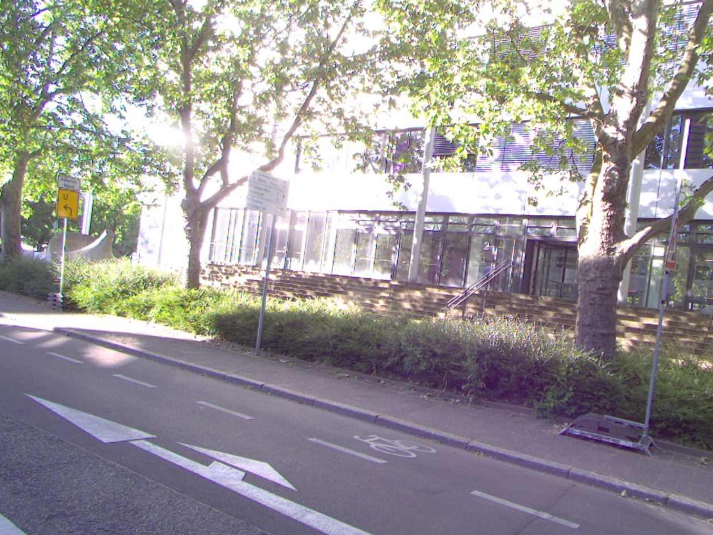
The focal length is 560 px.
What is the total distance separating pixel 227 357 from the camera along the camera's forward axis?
11.1m

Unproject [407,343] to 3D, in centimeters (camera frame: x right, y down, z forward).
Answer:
(90, 128, 963)

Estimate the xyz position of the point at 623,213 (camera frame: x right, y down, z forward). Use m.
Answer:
(4.13, -0.82, 8.29)

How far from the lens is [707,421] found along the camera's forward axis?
21.8 ft

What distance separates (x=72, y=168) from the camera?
2297cm

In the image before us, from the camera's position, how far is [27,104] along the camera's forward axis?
18.0m

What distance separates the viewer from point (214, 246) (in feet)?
113

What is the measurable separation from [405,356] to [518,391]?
2.07 m

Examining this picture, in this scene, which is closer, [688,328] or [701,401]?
[701,401]

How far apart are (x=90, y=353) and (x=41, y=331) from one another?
3181mm

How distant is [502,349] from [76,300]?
1223 centimetres

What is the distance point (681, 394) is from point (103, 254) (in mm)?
17690

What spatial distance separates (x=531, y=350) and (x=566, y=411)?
113 cm

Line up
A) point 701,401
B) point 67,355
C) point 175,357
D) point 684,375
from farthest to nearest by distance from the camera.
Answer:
point 175,357 → point 67,355 → point 684,375 → point 701,401

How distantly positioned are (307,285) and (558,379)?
49.3 feet

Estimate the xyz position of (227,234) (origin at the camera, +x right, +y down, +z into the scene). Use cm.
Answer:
(-732, -175, 3358)

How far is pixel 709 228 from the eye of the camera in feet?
71.3

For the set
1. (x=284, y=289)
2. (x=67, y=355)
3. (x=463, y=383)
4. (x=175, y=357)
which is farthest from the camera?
(x=284, y=289)

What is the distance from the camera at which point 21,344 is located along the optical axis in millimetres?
10501

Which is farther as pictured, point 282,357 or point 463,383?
point 282,357

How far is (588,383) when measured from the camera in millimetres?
7629

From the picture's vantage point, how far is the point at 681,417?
267 inches

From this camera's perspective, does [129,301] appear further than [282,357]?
Yes
